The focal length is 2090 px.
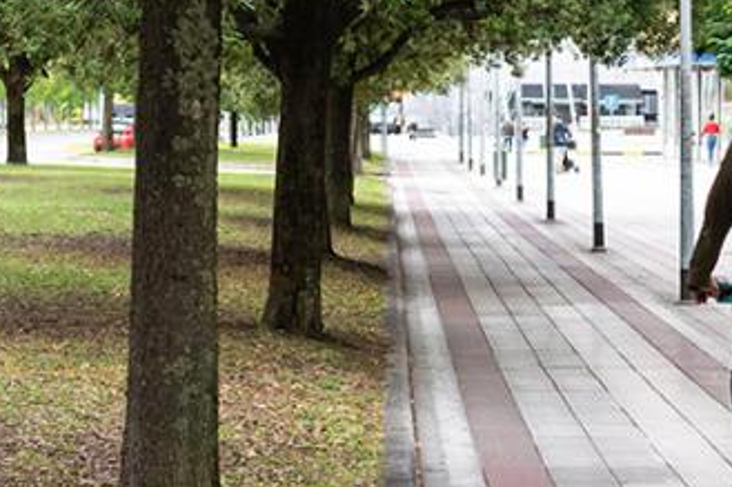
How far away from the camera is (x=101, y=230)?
87.5 feet

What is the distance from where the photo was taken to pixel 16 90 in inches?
1875

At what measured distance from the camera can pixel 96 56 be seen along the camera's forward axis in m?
25.0

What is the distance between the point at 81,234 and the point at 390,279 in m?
4.51

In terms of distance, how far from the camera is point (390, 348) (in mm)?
15951

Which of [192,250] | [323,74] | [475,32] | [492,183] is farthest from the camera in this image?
[492,183]

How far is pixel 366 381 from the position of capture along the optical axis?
13529mm

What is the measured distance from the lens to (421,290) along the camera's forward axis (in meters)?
21.9

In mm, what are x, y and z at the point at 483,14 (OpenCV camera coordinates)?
(1221, -2376, 21649)

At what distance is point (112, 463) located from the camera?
9.25 metres

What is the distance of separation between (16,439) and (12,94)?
39284mm

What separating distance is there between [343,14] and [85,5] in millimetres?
2227

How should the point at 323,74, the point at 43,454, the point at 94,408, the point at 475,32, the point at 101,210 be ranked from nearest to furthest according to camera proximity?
the point at 43,454 → the point at 94,408 → the point at 323,74 → the point at 475,32 → the point at 101,210

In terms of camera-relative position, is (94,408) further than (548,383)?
No

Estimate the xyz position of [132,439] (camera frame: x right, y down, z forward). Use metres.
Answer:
(-0.78, 0.65, 7.07)

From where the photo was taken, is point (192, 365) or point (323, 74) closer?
point (192, 365)

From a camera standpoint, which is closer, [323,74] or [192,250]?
[192,250]

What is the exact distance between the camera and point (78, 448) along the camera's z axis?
31.7ft

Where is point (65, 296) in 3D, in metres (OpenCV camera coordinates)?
(-2.46, 0.44, 17.40)

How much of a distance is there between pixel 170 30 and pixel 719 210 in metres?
1.92

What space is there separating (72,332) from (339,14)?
15.8 feet

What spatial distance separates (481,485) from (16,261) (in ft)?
39.5

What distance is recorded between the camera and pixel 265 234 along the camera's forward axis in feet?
93.1
